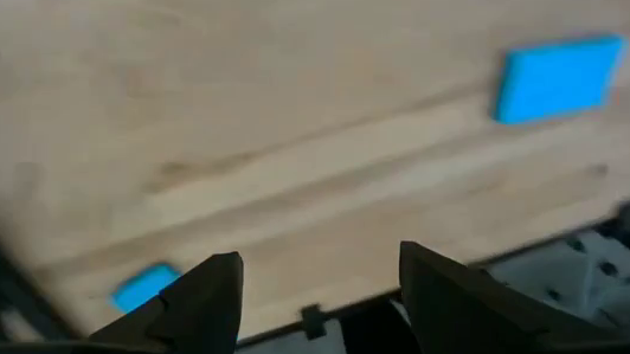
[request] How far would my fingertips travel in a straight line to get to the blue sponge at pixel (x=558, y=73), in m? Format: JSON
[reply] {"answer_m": 0.333}
